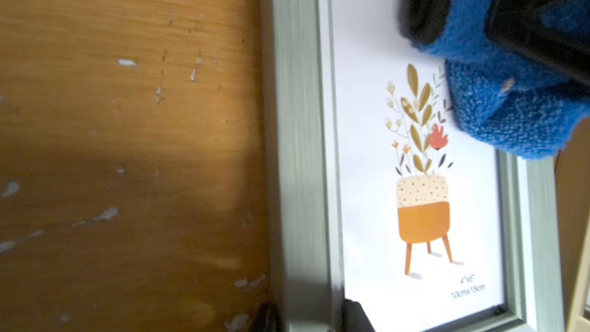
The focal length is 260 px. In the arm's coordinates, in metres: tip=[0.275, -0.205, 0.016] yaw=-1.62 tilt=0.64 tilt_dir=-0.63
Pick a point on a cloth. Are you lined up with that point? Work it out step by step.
Cloth: pixel (489, 100)
Going straight down, the gripper lands at: (300, 310)
Offset right in the image: about 0.080 m
Offset up in the image: about 0.076 m
Image right, in the arm's axes = (cos(yaw), sin(yaw)) = (cos(-1.62), sin(-1.62)) = (-0.049, -0.999)
Image up, in the arm's axes = (-sin(yaw), cos(yaw)) = (0.999, -0.049)
Move = offset right * image right + offset up * image up = 0.080 * (-0.049, -0.999) + 0.076 * (0.999, -0.049) = (0.072, -0.084) m
Goal = tip + move = (0.275, -0.205) + (0.072, -0.084) = (0.347, -0.289) m
Length of the move = sqrt(0.072^2 + (-0.084)^2) = 0.111 m
Lined up (within 0.02 m)? 0.111 >= 0.02, so no
